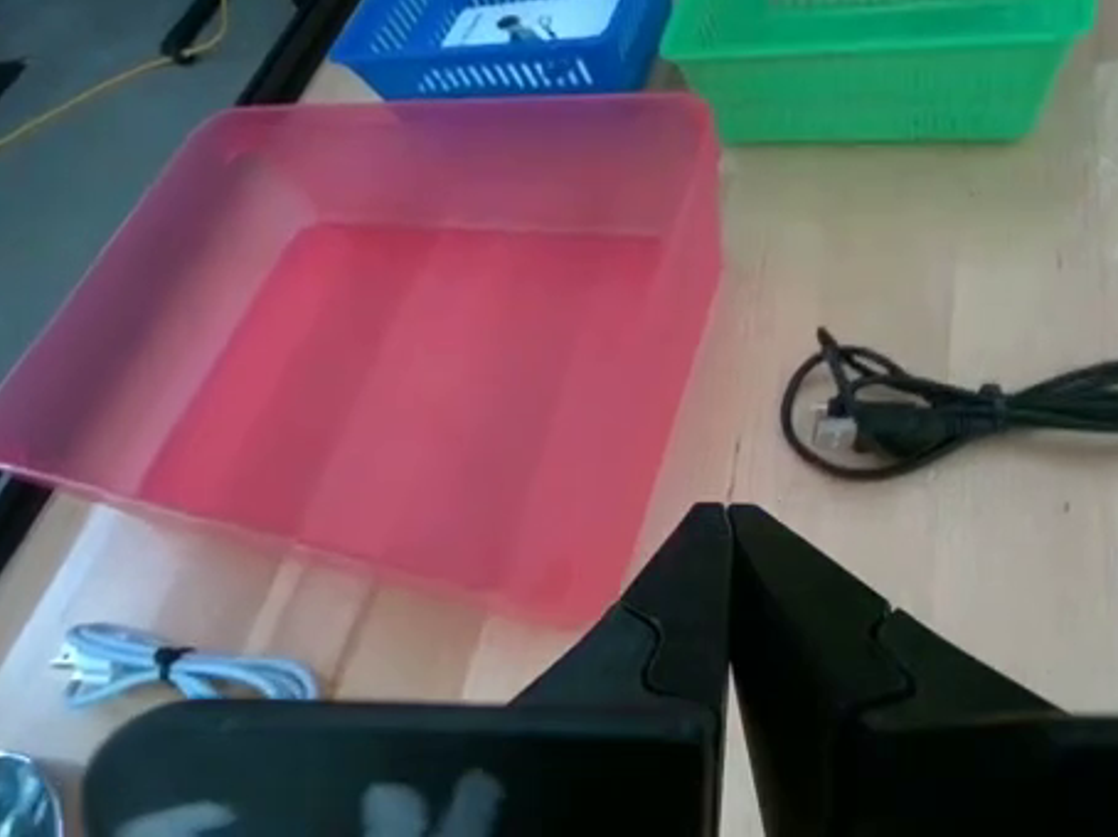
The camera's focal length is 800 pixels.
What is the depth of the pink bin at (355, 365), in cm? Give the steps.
Actual span ≈ 18.9 cm
Opposite edges: (291, 546), (413, 104)
Apparent span = √((413 - 291)² + (546 - 104)²) = 459 px
Depth = focal length × actual span / apparent span = 800 × 18.9 / 459 = 32.9 cm
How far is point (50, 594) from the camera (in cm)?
33.2
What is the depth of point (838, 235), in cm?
31.6
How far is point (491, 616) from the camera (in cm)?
27.3
